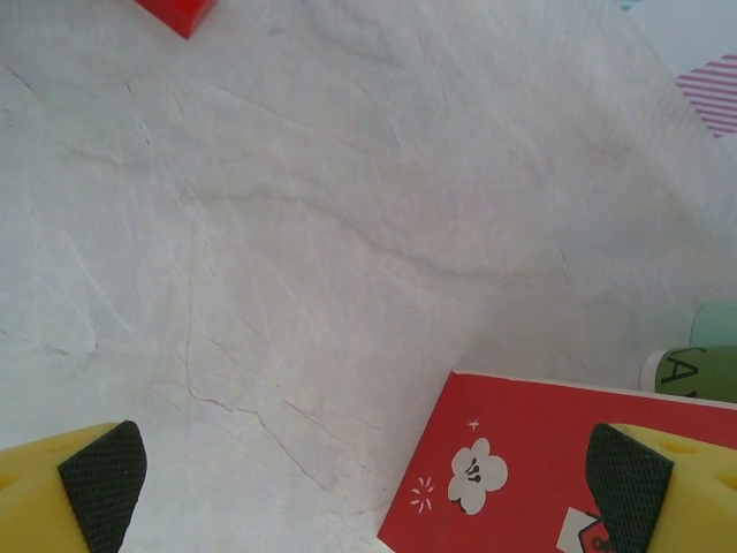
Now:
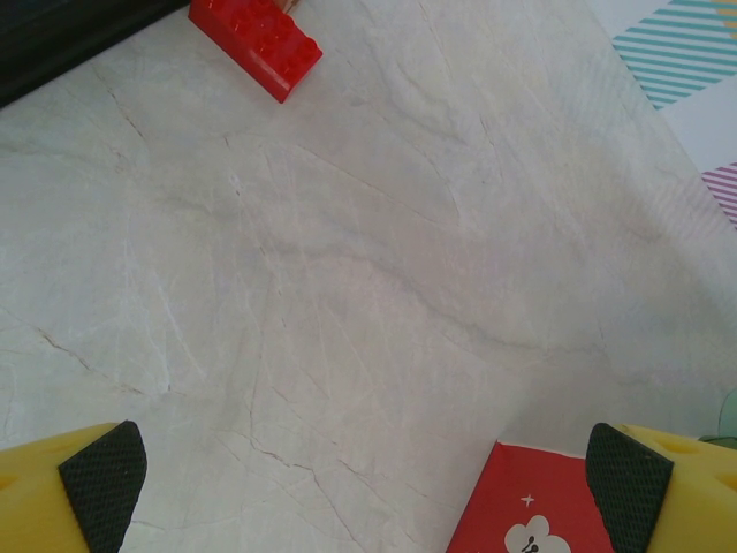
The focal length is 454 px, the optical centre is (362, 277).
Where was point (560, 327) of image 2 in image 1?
[517, 253]
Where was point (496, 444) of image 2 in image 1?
[451, 373]
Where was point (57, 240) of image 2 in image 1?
out of view
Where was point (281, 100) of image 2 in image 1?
[186, 36]
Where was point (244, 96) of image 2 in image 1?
[143, 34]
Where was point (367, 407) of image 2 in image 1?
[310, 348]
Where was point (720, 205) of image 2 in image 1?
[697, 111]
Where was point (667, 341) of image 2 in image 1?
[635, 258]
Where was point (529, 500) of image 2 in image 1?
[475, 425]
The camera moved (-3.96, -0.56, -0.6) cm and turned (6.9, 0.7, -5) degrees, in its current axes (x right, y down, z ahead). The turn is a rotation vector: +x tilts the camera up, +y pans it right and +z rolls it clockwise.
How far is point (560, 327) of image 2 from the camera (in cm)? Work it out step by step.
Match in image 1: (517, 253)
Lens distortion: small
Corrected for the turn = (517, 253) rotated by (-6.9, -0.7, 5) degrees = (510, 321)
Shift in x = 510 - 560 = -50 px
Pixels from centre = 510 - 362 = 148 px
Depth = (focal length * move right - pixels from centre * move ahead) / shift = (454 * (-3.96) - 148 * (-0.6)) / (-50) = (-1797.84 - (-88.8)) / (-50) = -1709.04 / (-50) = 34.2 cm
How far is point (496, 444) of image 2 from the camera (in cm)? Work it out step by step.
Match in image 1: (451, 373)
Lens distortion: small
Corrected for the turn = (451, 373) rotated by (-6.9, -0.7, 5) degrees = (437, 439)
Shift in x = 437 - 496 = -59 px
Pixels from centre = 437 - 362 = 75 px
Depth = (focal length * move right - pixels from centre * move ahead) / shift = (454 * (-3.96) - 75 * (-0.6)) / (-59) = (-1797.84 - (-45)) / (-59) = -1752.84 / (-59) = 29.7 cm
